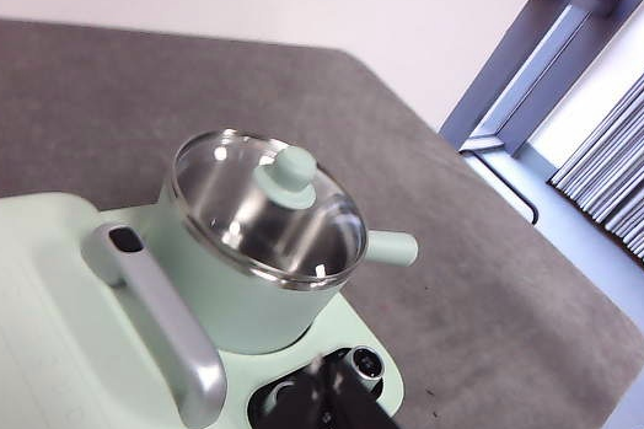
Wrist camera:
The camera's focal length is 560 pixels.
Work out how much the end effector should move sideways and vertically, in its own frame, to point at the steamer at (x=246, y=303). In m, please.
0.055 m left, 0.096 m down
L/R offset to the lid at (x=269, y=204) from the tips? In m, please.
0.041 m left
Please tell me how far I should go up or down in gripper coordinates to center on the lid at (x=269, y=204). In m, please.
0.038 m down
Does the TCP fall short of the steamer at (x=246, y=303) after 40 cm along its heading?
no
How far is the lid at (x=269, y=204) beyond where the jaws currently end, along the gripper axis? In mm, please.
272 mm
